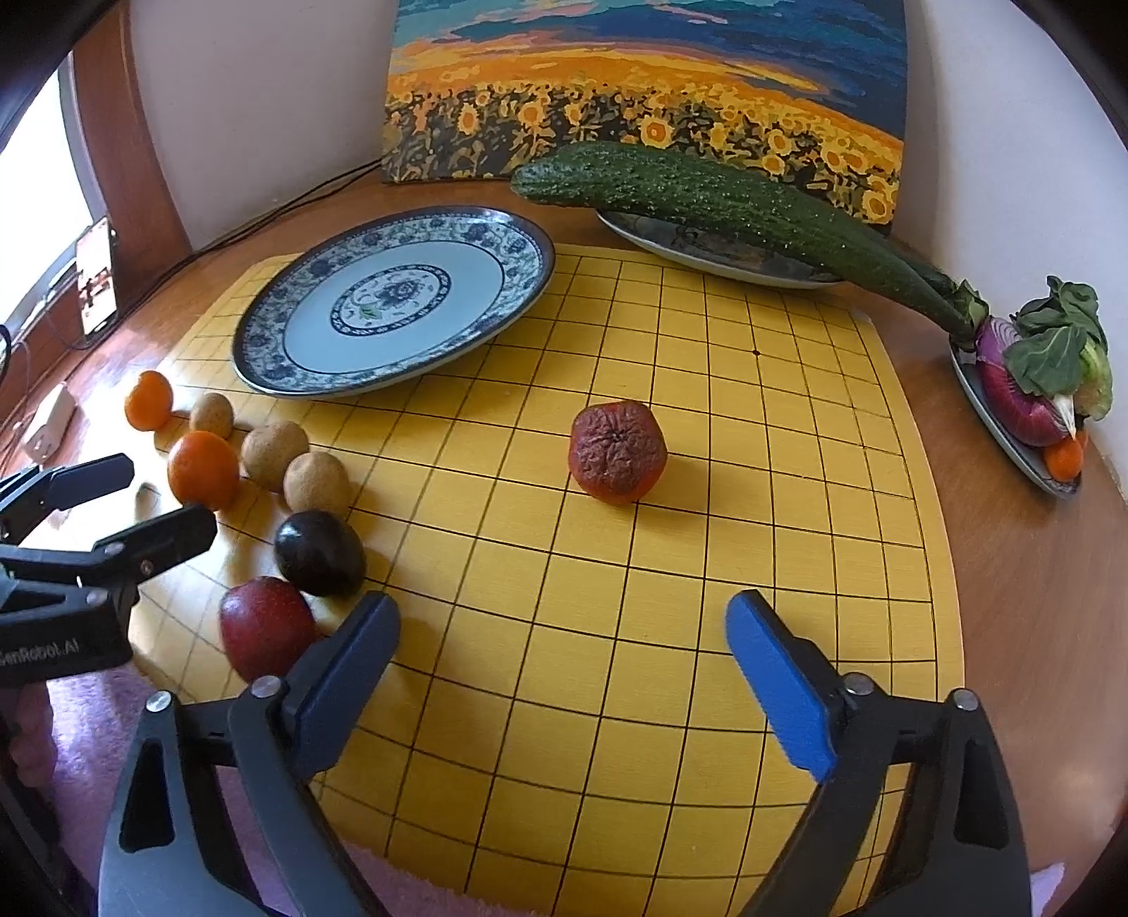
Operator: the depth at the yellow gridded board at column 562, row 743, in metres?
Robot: 0.097 metres
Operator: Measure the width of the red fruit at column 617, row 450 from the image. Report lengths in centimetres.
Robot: 2.8 centimetres
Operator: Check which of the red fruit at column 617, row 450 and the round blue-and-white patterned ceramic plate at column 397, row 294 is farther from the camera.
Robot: the round blue-and-white patterned ceramic plate
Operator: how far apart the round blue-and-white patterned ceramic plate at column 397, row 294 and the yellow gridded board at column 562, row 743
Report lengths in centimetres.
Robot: 21.2 centimetres
